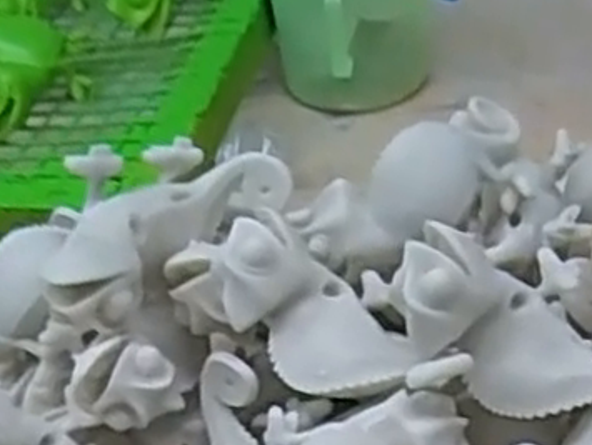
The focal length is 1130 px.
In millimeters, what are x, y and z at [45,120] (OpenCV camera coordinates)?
(-126, -51, 589)

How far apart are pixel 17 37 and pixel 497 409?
0.333 m

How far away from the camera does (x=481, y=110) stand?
457 mm

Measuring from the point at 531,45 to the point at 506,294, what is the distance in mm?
397

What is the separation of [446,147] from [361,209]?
1.56 inches

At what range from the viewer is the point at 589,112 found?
2.170 ft

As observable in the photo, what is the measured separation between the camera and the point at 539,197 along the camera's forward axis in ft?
1.429

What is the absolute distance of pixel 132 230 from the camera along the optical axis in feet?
1.370

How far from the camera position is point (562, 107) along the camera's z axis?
2.196 ft

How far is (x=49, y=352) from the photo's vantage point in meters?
0.449

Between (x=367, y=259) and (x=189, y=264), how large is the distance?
67 millimetres

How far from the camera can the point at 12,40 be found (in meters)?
0.580

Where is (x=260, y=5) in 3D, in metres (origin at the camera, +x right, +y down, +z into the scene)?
(-0.020, -0.126, 0.673)

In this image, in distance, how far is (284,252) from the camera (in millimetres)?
393

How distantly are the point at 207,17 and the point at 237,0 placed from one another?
0.025 m

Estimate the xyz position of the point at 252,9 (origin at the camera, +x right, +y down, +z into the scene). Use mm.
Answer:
(-24, -122, 659)

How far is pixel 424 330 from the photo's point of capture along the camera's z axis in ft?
1.227

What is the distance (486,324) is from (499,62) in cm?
37.8
